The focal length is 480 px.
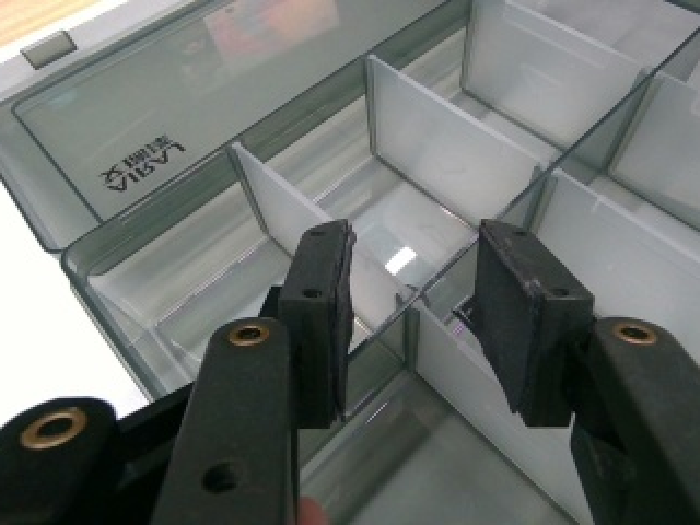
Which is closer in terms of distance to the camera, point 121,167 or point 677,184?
point 677,184

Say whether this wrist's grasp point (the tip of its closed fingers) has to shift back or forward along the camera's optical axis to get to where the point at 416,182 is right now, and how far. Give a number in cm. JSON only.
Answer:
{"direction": "forward", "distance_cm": 5.2}

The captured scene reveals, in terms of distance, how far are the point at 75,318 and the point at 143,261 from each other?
1.02 inches

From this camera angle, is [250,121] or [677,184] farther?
[250,121]

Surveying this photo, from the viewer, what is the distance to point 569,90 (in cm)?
14.8

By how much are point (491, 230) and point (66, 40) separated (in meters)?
0.218

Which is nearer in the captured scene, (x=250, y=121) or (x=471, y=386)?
(x=471, y=386)

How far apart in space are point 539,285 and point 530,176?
0.062 m

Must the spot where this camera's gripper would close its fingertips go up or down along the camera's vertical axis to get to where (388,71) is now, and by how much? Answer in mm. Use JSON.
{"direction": "up", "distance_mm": 56}

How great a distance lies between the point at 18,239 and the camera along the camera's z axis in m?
0.171

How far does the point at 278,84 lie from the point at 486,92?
0.276 feet

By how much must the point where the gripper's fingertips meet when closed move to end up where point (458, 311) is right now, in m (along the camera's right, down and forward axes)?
(0.012, 0.011, 0.016)

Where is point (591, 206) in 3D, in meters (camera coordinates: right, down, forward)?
(0.057, -0.013, 0.108)

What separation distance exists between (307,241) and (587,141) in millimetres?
80

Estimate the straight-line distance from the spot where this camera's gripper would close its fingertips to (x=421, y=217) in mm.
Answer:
50

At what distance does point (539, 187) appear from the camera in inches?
4.37

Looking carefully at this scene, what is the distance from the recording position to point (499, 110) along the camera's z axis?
0.178m

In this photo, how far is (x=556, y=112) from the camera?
158 millimetres

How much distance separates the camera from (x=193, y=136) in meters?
0.185

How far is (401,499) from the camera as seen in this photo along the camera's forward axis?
11.4cm

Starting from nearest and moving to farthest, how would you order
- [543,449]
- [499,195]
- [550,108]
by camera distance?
[543,449]
[499,195]
[550,108]

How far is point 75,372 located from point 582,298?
140 mm

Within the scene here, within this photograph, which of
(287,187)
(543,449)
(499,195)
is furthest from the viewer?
(499,195)

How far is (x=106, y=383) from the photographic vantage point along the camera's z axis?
139 millimetres

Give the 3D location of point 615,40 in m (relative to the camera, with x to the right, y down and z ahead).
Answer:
(0.115, -0.096, 0.196)

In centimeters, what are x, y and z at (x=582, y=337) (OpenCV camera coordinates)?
(3.1, 1.0, 6.0)

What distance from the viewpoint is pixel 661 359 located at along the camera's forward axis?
1.88 inches
